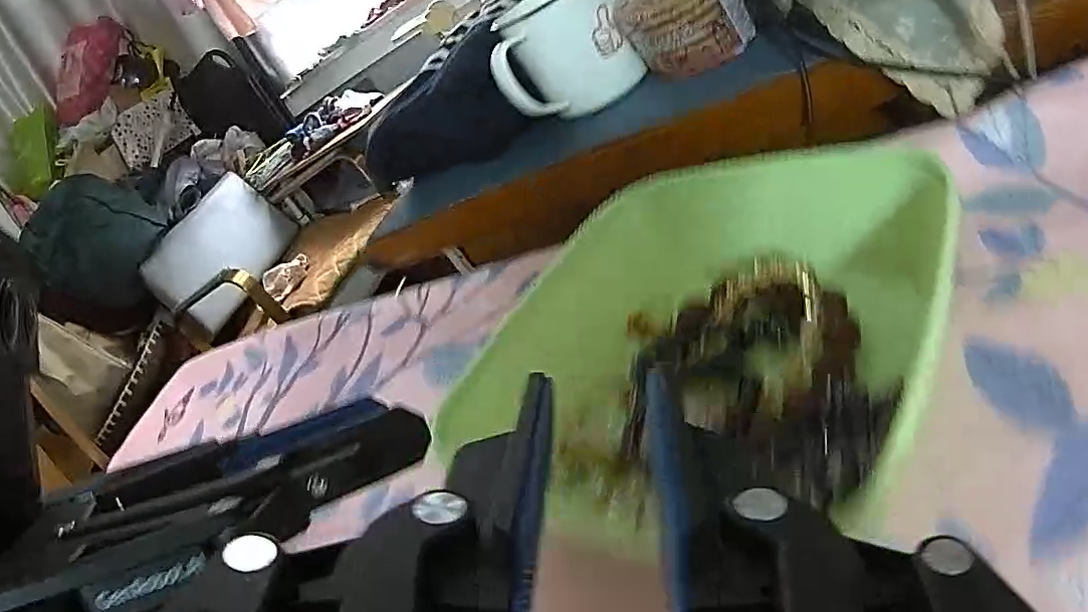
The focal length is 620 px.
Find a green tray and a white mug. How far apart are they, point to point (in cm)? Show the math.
Green tray: pixel (873, 218), depth ≈ 23.2 cm
White mug: pixel (567, 41), depth ≈ 39.9 cm
Difference across the image ≈ 18.1 cm
Depth difference = 39.9 - 23.2 = 16.7 cm
Straight-line distance = √(difference across the image² + depth difference²) = √(18.1² + 16.7²) = 24.6 cm
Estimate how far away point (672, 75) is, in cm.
40.2
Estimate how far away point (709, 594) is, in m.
0.066
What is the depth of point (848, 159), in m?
0.231
